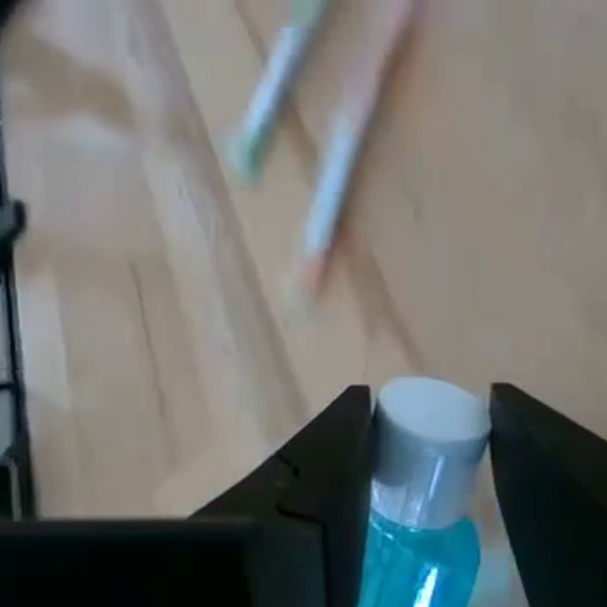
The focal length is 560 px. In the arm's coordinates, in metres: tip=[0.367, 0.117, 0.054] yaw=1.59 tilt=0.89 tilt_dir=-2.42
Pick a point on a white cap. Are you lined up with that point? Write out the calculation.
White cap: pixel (427, 427)
Spot straight below the gripper: (428, 407)
Error right in the picture ~ 0.007 m
Error up in the picture ~ -0.004 m
Picture right, in the arm's axes = (cos(yaw), sin(yaw)) = (cos(1.59), sin(1.59)) = (-0.019, 1.000)
Picture up, in the arm's axes = (-sin(yaw), cos(yaw)) = (-1.000, -0.019)
Move = error right * picture right + error up * picture up = 0.007 * (-0.019, 1.000) + (-0.004) * (-1.000, -0.019) = (0.004, 0.007) m
New position = tip + move = (0.367, 0.117) + (0.004, 0.007) = (0.371, 0.124) m
Length of the move = sqrt(0.004**2 + 0.007**2) = 0.008 m
Lined up (within 0.02 m)? 0.008 < 0.02, so yes
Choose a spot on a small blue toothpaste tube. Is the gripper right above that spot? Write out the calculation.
Small blue toothpaste tube: pixel (422, 525)
Spot straight below the gripper: (428, 407)
Error right in the picture ~ 0.001 m
Error up in the picture ~ -0.021 m
Picture right, in the arm's axes = (cos(yaw), sin(yaw)) = (cos(1.59), sin(1.59)) = (-0.019, 1.000)
Picture up, in the arm's axes = (-sin(yaw), cos(yaw)) = (-1.000, -0.019)
Move = error right * picture right + error up * picture up = 0.001 * (-0.019, 1.000) + (-0.021) * (-1.000, -0.019) = (0.021, 0.001) m
New position = tip + move = (0.367, 0.117) + (0.021, 0.001) = (0.388, 0.118) m
Length of the move = sqrt(0.021**2 + 0.001**2) = 0.021 m
Lined up (within 0.02 m)? 0.021 >= 0.02, so no
